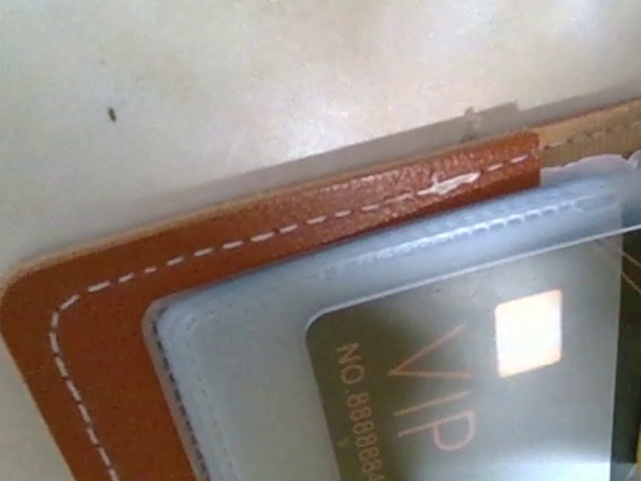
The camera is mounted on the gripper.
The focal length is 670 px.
**Question:** What depth does the camera see the point at x=50, y=287 at? [inches] Format: JSON
**Answer:** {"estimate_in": 2.5}

**Question:** Checking: how far is the point at x=63, y=469 from my camera right now? [inches] Format: JSON
**Answer:** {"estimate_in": 3.0}

**Question:** Say how far the point at x=348, y=17 is from the point at x=585, y=120. [inches] Format: JSON
**Answer:** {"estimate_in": 1.2}

**Question:** Estimate how far from the lens the point at x=490, y=451 is. [inches] Format: JSON
**Answer:** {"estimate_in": 3.3}

**Question:** Tell me the distance from the camera to the point at x=585, y=120. [inches] Format: JSON
**Answer:** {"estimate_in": 3.1}

**Question:** What's the camera depth reading for the point at x=273, y=253? [inches] Format: JSON
**Answer:** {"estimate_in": 2.7}

**Question:** Is the point at x=348, y=17 more distant from the camera than 5 inches? Format: JSON
**Answer:** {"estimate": false}

